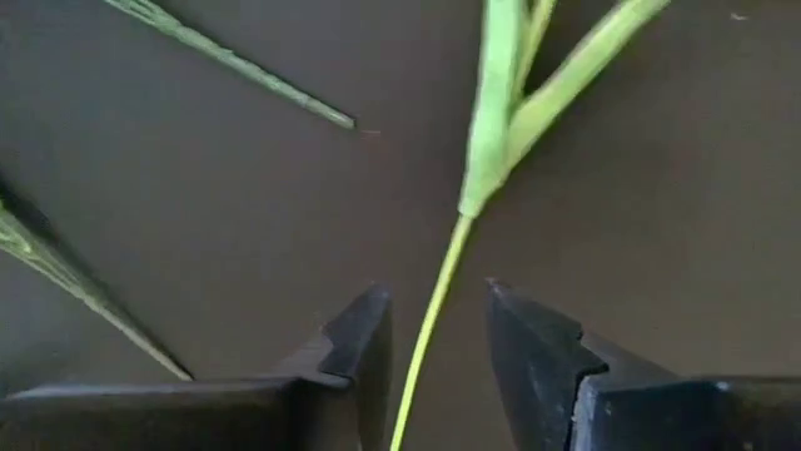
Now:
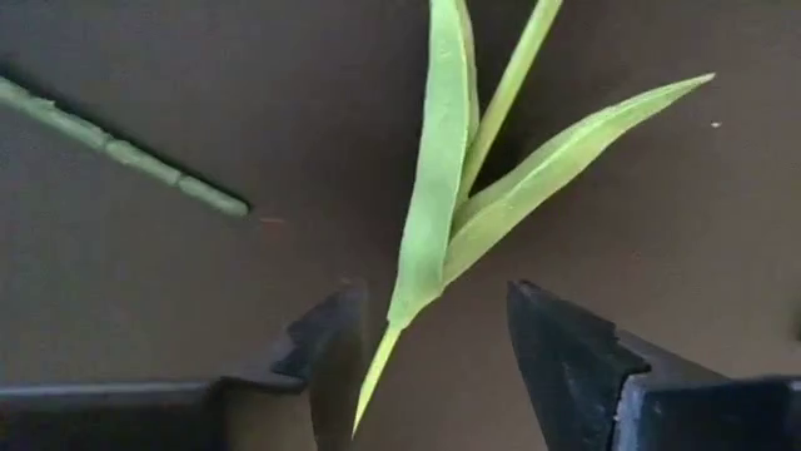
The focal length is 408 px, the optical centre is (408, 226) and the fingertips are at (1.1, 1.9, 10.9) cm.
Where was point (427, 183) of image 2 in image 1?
[488, 76]
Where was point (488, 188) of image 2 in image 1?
[534, 91]
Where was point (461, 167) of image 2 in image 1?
[512, 60]
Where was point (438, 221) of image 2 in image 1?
[497, 112]
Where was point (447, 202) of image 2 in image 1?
[502, 91]
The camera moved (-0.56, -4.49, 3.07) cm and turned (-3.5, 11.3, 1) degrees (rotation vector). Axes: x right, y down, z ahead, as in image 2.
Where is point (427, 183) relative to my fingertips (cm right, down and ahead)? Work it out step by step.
Match in image 1: (488, 76)
Lens distortion: small
Corrected for the turn = (488, 76) rotated by (3.5, -11.3, -1) degrees = (405, 49)
Disparity in y = 49 − 183 = -134 px
Pixels from centre = 49 − 226 = -177 px
Depth = (focal length × move down − pixels from centre × move ahead) / disparity = (408 × (-4.49) − (-177) × 3.07) / (-134) = (-1831.92 − (-543.39)) / (-134) = -1288.53 / (-134) = 9.6 cm
Right of the camera = (x − centre x) × depth / focal length = (427 − 408) × 9.6 / 408 = 0.4 cm
Down from the camera = (y − centre y) × depth / focal length = (183 − 226) × 9.6 / 408 = -1.0 cm
Offset = (right, down, depth) − fingertips = (0.4, -1.0, 9.6) − (1.1, 1.9, 10.9) = (-0.7, -2.9, -1.3) cm
Between the fingers? no
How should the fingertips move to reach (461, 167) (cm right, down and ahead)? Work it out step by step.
Match in image 1: (512, 60)
Lens distortion: small
Corrected for the turn = (512, 60) rotated by (3.5, -11.3, -1) degrees = (428, 34)
Disparity in y = 34 − 167 = -133 px
Pixels from centre = 34 − 226 = -192 px
Depth = (focal length × move down − pixels from centre × move ahead) / disparity = (408 × (-4.49) − (-192) × 3.07) / (-133) = (-1831.92 − (-589.44)) / (-133) = -1242.48 / (-133) = 9.3 cm
Right of the camera = (x − centre x) × depth / focal length = (461 − 408) × 9.3 / 408 = 1.2 cm
Down from the camera = (y − centre y) × depth / focal length = (167 − 226) × 9.3 / 408 = -1.3 cm
Offset = (right, down, depth) − fingertips = (1.2, -1.3, 9.3) − (1.1, 1.9, 10.9) = (0.1, -3.2, -1.6) cm
Between the fingers? no
